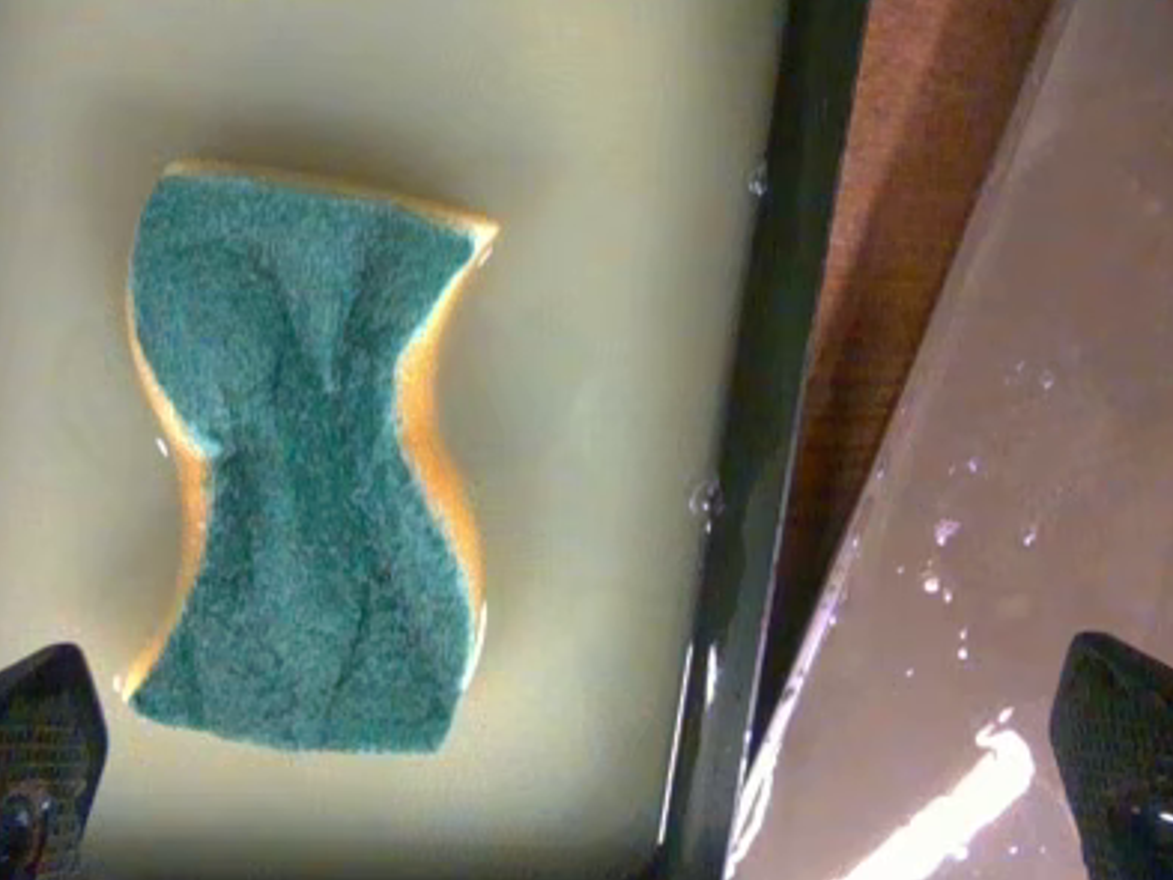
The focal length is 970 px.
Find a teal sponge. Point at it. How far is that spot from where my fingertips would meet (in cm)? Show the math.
Where the fingertips would meet: at (575, 695), depth ≈ 9.5 cm
Teal sponge: at (311, 454), depth ≈ 19.4 cm
Forward = object depth - fingertip depth = 19.4 - 9.5 = 9.9 cm
Right of the fingertips ≈ -5.4 cm
Down from the fingertips ≈ -1.3 cm
Distance = √(forward² + right² + down²) = √(9.9² + (-5.4)² + (-1.3)²) = 11.4 cm
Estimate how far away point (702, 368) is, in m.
0.23
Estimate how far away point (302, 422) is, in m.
0.19
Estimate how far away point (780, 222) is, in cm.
22.3
